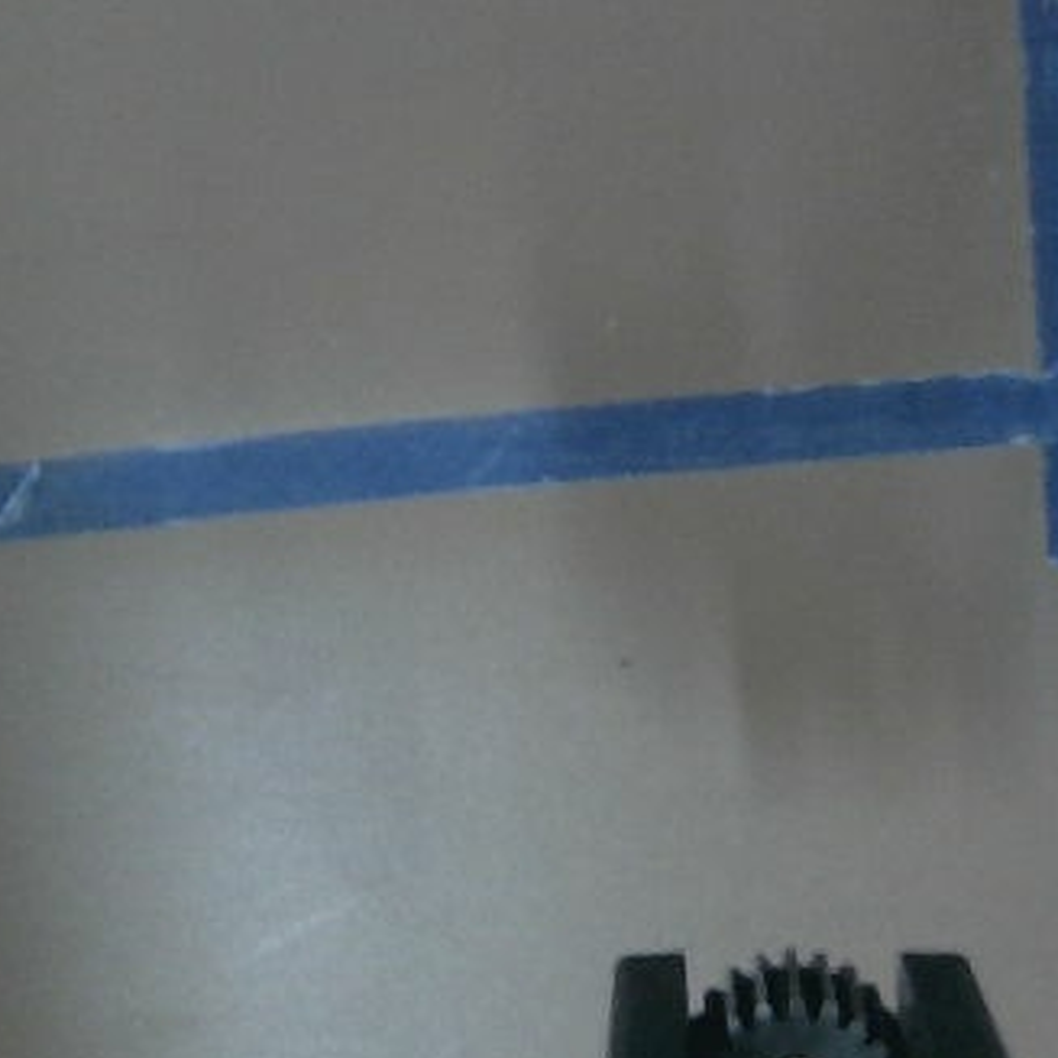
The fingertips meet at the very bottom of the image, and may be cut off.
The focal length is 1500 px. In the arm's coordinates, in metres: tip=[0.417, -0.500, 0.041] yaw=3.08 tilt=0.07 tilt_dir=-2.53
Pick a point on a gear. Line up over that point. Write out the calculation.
Gear: at (797, 1033)
Spot straight below the gripper: (790, 1049)
Offset right in the image ≈ 0.000 m
Offset up in the image ≈ 0.008 m
Image right, in the arm's axes = (cos(yaw), sin(yaw)) = (cos(3.08), sin(3.08)) = (-0.998, 0.062)
Image up, in the arm's axes = (-sin(yaw), cos(yaw)) = (-0.062, -0.998)
Move = offset right × image right + offset up × image up = 0.000 × (-0.998, 0.062) + 0.008 × (-0.062, -0.998) = (0.000, -0.008) m
Target = tip + move = (0.417, -0.500) + (0.000, -0.008) = (0.417, -0.508) m
Distance to move = √(0.000² + (-0.008)²) = 0.008 m
Lined up before the move (within 0.02 m)? 0.008 < 0.02, so yes
